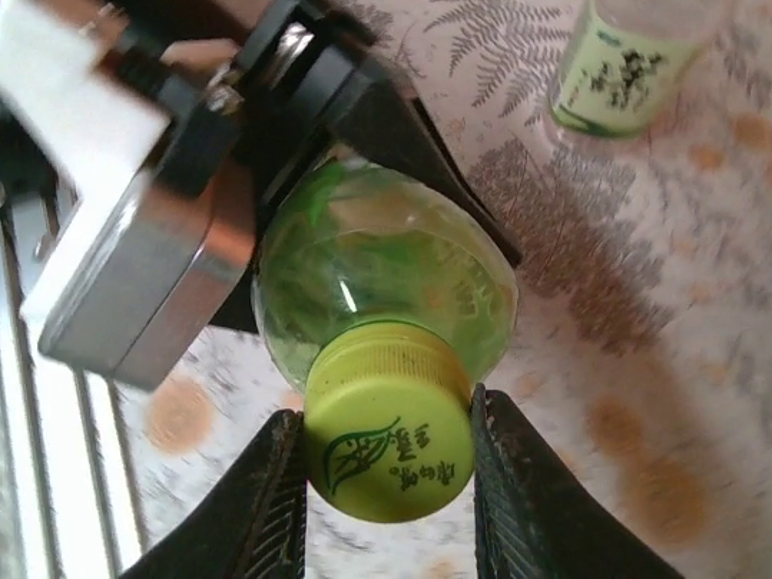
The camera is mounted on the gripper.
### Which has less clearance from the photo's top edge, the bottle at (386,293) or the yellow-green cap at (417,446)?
the bottle

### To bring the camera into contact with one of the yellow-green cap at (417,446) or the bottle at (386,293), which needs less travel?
the yellow-green cap

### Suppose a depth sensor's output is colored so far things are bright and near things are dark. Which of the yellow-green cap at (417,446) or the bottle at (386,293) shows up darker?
the yellow-green cap

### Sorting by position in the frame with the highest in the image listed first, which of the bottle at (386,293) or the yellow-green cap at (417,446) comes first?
the bottle

